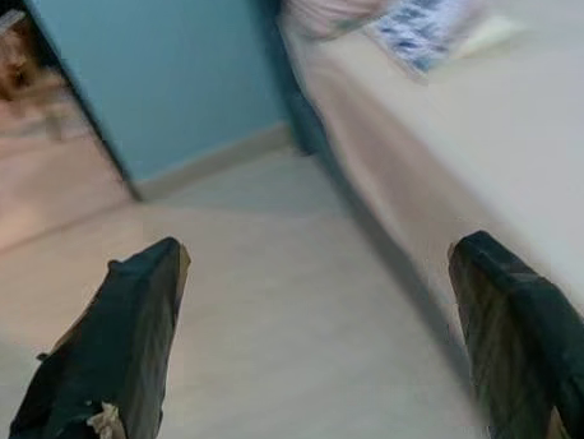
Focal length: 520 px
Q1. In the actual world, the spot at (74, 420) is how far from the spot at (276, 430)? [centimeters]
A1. 85.4 cm

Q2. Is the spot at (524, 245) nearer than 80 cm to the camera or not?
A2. yes

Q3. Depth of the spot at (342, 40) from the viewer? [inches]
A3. 31.3 in

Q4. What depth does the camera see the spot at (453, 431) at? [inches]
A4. 31.6 in

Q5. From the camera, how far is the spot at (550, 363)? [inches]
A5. 2.8 in

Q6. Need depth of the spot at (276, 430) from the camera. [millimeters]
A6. 853 mm

